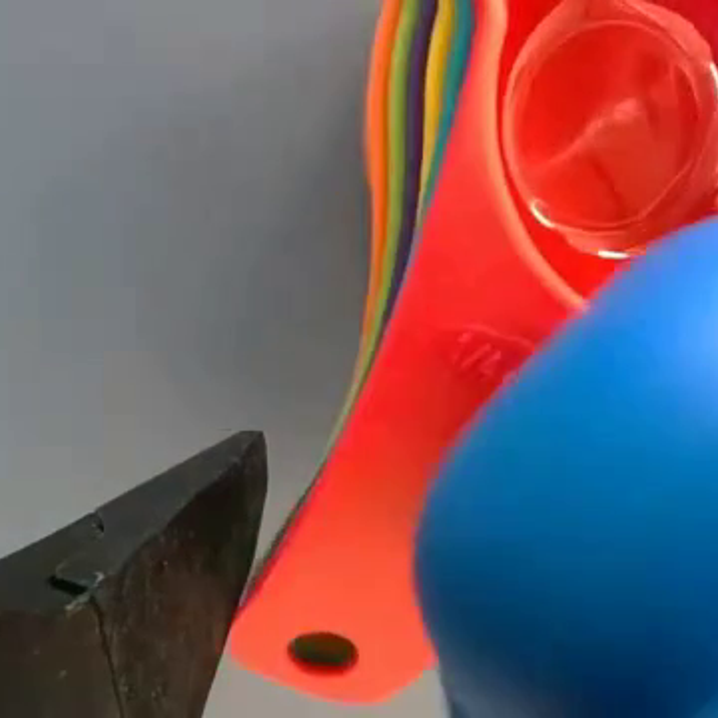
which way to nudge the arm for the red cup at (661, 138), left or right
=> right
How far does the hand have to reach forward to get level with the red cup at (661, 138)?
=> 3 centimeters
